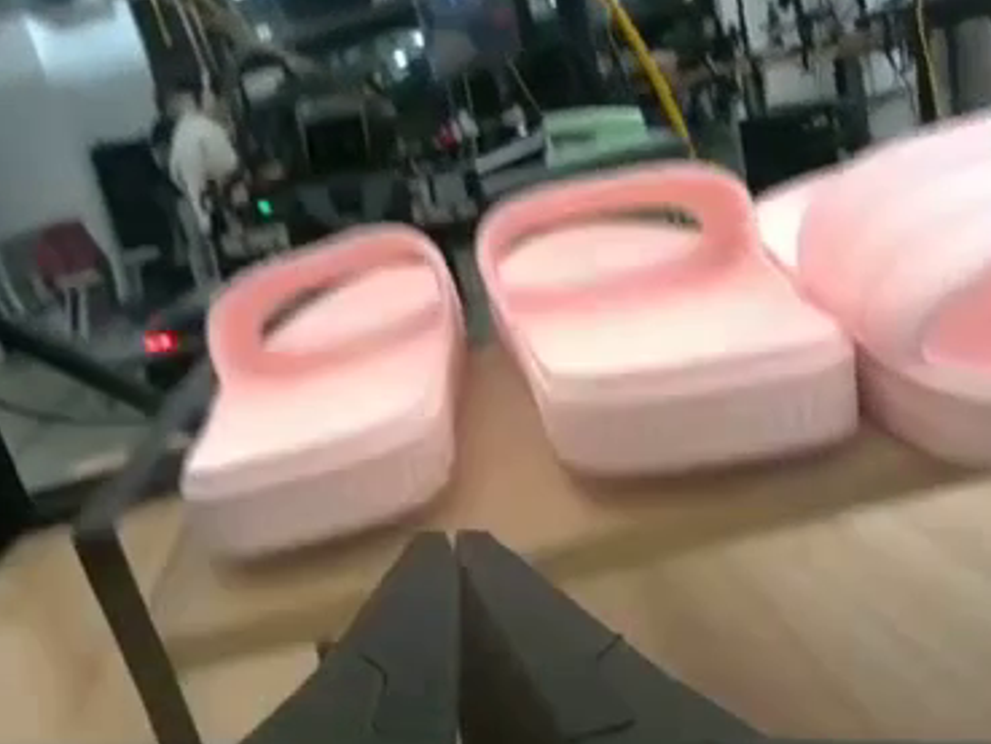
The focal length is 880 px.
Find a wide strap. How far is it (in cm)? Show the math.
Pixel: (385, 245)
Endpoints: (211, 339), (444, 267)
Apparent span = √((444 - 211)² + (339 - 267)²) = 244 px
Physical span ≈ 9.5 cm
Depth = focal length × physical span / apparent span = 880 × 9.5 / 244 = 34.3 cm
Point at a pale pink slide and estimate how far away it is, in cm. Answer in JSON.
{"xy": [318, 460], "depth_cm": 22.4}
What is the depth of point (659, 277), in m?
0.314
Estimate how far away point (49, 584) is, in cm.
67.1
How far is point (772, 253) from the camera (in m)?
0.292
